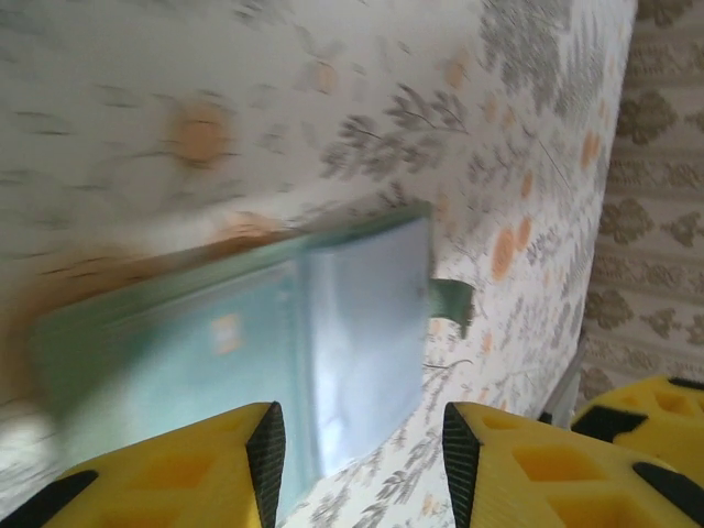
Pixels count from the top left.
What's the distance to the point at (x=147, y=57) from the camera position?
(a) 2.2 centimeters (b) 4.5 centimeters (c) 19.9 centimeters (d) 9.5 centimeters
d
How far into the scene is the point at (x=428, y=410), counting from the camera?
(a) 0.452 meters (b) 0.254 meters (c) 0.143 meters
b
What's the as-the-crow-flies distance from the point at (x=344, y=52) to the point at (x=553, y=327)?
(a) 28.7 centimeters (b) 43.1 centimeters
b
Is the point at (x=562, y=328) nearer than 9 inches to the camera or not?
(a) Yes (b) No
b
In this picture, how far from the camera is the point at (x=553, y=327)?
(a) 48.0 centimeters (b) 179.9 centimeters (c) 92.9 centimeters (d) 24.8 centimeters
a
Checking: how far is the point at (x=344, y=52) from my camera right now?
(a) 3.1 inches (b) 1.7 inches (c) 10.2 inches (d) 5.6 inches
d
